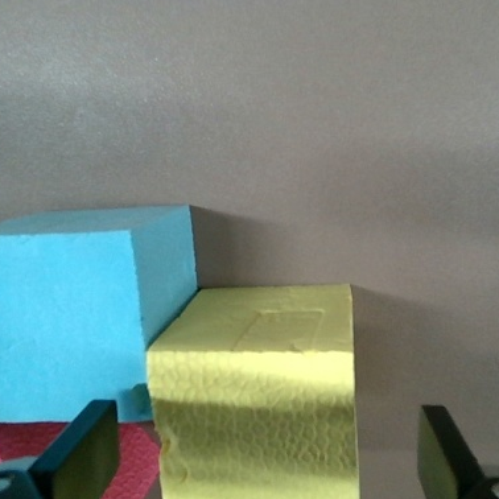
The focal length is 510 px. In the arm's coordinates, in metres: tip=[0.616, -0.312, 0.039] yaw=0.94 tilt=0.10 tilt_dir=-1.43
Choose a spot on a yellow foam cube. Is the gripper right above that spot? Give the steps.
Yellow foam cube: at (259, 411)
Going straight down, the gripper lands at: (269, 431)
Error right in the picture ≈ 0.000 m
Error up in the picture ≈ 0.017 m
Picture right, in the arm's axes = (cos(yaw), sin(yaw)) = (cos(0.94), sin(0.94)) = (0.590, 0.808)
Picture up, in the arm's axes = (-sin(yaw), cos(yaw)) = (-0.808, 0.590)
Move = error right * picture right + error up * picture up = 0.000 * (0.590, 0.808) + 0.017 * (-0.808, 0.590) = (-0.014, 0.010) m
Target = tip + move = (0.616, -0.312) + (-0.014, 0.010) = (0.602, -0.302) m
Distance to move = sqrt((-0.014)^2 + 0.010^2) = 0.017 m
Lined up (within 0.02 m)? 0.017 < 0.02, so yes
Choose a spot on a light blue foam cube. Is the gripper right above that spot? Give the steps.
Light blue foam cube: at (61, 304)
Going straight down, the gripper lands at: (269, 431)
Error right in the picture ≈ -0.059 m
Error up in the picture ≈ 0.046 m
Picture right, in the arm's axes = (cos(yaw), sin(yaw)) = (cos(0.94), sin(0.94)) = (0.590, 0.808)
Picture up, in the arm's axes = (-sin(yaw), cos(yaw)) = (-0.808, 0.590)
Move = error right * picture right + error up * picture up = -0.059 * (0.590, 0.808) + 0.046 * (-0.808, 0.590) = (-0.072, -0.021) m
Target = tip + move = (0.616, -0.312) + (-0.072, -0.021) = (0.544, -0.333) m
Distance to move = sqrt((-0.072)^2 + (-0.021)^2) = 0.075 m
Lined up (within 0.02 m)? 0.075 >= 0.02, so no
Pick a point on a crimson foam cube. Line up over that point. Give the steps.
Crimson foam cube: at (127, 486)
Going straight down, the gripper lands at: (269, 431)
Error right in the picture ≈ -0.058 m
Error up in the picture ≈ -0.035 m
Picture right, in the arm's axes = (cos(yaw), sin(yaw)) = (cos(0.94), sin(0.94)) = (0.590, 0.808)
Picture up, in the arm's axes = (-sin(yaw), cos(yaw)) = (-0.808, 0.590)
Move = error right * picture right + error up * picture up = -0.058 * (0.590, 0.808) + (-0.035) * (-0.808, 0.590) = (-0.006, -0.068) m
Target = tip + move = (0.616, -0.312) + (-0.006, -0.068) = (0.610, -0.380) m
Distance to move = sqrt((-0.006)^2 + (-0.068)^2) = 0.068 m
Lined up before the move (within 0.02 m)? 0.068 >= 0.02, so no
